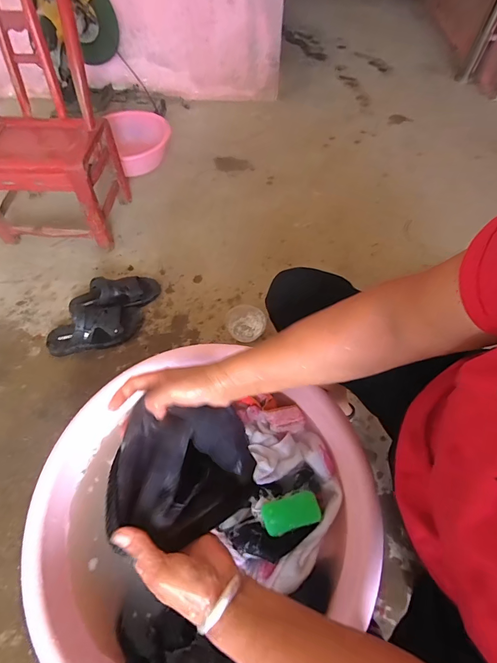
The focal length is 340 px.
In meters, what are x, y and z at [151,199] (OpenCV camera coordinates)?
(-0.376, -0.510, 1.310)

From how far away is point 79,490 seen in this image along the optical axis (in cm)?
64.3

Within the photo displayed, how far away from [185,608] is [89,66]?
76.12 inches

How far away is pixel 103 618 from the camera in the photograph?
0.545 meters

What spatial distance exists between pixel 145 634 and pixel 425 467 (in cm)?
50.6

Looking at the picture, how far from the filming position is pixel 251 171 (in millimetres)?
1371

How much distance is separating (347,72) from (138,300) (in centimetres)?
174.8

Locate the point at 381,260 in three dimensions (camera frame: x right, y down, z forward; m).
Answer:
(0.439, -0.237, 1.140)

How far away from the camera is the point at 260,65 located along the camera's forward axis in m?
1.542

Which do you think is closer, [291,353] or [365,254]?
[291,353]

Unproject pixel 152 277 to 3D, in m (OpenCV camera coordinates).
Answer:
(-0.303, -0.170, 1.078)

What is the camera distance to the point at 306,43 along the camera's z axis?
196.6 cm

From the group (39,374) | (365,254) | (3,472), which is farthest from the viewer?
(365,254)

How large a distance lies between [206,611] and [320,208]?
4.025ft

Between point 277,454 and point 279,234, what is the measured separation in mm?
801

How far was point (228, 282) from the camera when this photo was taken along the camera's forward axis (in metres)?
1.085

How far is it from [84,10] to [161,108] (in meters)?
0.395

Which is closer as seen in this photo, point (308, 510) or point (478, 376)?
point (478, 376)

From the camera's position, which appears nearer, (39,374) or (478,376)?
(478,376)

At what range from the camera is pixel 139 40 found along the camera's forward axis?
4.640 feet

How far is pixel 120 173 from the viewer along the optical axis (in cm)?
121.8

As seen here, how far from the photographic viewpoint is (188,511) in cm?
38.7

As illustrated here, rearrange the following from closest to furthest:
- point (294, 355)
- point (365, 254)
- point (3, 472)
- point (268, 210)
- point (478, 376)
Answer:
point (478, 376) < point (294, 355) < point (3, 472) < point (365, 254) < point (268, 210)
